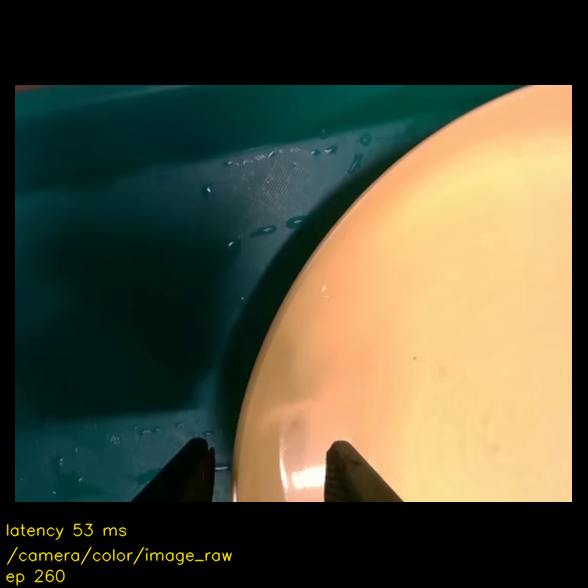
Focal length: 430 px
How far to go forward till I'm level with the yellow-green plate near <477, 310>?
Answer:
1.2 inches.
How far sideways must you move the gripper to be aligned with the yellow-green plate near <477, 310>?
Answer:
2.2 inches right.
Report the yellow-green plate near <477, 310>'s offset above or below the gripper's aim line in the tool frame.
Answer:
0.9 inches up.
